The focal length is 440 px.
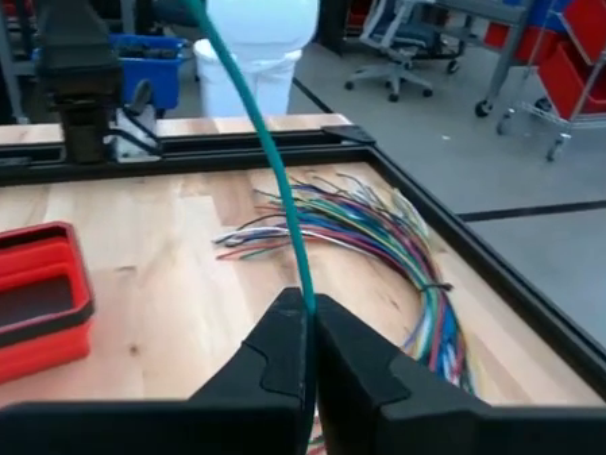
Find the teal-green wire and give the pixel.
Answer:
(286, 192)

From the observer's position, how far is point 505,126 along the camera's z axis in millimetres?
3058

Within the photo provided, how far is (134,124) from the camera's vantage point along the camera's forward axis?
0.528m

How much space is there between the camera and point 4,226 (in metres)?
0.410

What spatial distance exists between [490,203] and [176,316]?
210.6 centimetres

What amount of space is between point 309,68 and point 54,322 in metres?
4.010

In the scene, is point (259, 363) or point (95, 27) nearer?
point (259, 363)

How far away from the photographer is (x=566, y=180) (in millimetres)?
2504

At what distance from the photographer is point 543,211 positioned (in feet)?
7.146

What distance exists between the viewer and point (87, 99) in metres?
0.459

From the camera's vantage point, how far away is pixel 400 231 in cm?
44.6

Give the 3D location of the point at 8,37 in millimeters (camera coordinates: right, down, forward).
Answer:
(-1360, -881, 1908)

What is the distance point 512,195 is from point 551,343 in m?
2.106

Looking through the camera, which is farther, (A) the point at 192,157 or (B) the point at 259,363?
(A) the point at 192,157

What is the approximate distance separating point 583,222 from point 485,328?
6.892 feet

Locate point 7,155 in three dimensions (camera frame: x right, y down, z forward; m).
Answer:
(-0.356, -0.086, 0.496)

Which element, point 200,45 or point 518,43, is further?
point 518,43

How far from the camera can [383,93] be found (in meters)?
3.502
